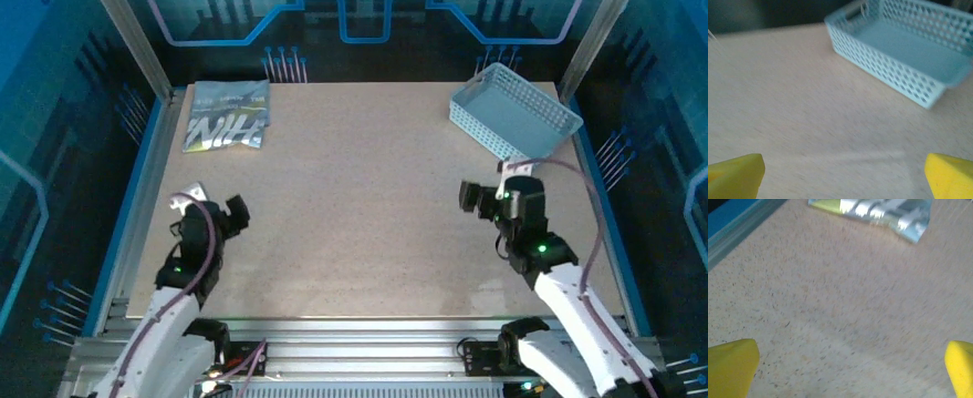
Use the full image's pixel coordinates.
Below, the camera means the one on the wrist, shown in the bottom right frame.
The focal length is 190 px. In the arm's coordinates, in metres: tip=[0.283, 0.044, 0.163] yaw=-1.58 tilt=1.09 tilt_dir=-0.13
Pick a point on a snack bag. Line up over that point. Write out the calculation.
Snack bag: pixel (878, 200)
Where the gripper would land: (822, 382)
Offset right in the image ≈ 0.070 m
Offset up in the image ≈ 0.296 m
Image right, in the arm's axes = (cos(yaw), sin(yaw)) = (cos(-1.58), sin(-1.58)) = (-0.009, -1.000)
Image up, in the arm's axes = (-sin(yaw), cos(yaw)) = (1.000, -0.009)
Move = offset right * image right + offset up * image up = 0.070 * (-0.009, -1.000) + 0.296 * (1.000, -0.009) = (0.295, -0.073) m
New position = tip + move = (0.283, 0.044) + (0.295, -0.073) = (0.578, -0.029) m
Distance to move = sqrt(0.295^2 + (-0.073)^2) = 0.304 m
Lined up before the move (within 0.02 m)? 0.304 >= 0.02, so no
